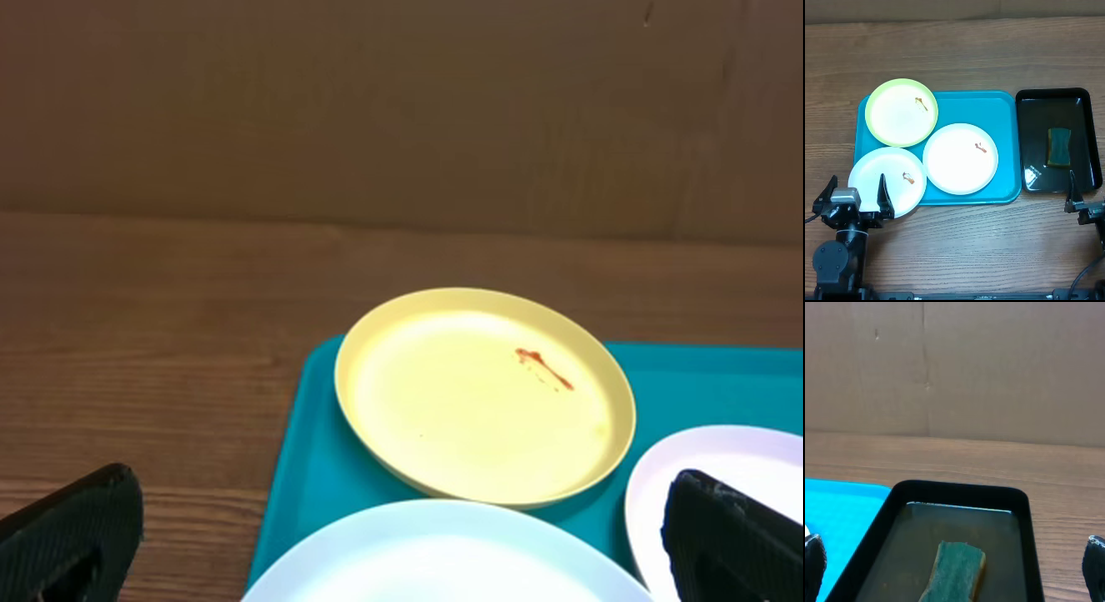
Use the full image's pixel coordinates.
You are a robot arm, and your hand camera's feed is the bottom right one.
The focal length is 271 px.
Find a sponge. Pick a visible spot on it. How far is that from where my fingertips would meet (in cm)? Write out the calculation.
Where the fingertips would meet: pixel (952, 550), depth ≈ 9.5 cm
Sponge: pixel (953, 570), depth ≈ 27.1 cm
Forward = object depth − fingertip depth = 27.1 − 9.5 = 17.6 cm
Right of the fingertips ≈ 0.1 cm
Down from the fingertips ≈ 8.6 cm
Straight-line distance = √(forward² + right² + down²) = √(17.6² + 0.1² + 8.6²) = 19.6 cm
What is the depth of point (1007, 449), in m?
0.59
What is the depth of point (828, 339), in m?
0.59
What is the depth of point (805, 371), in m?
0.63
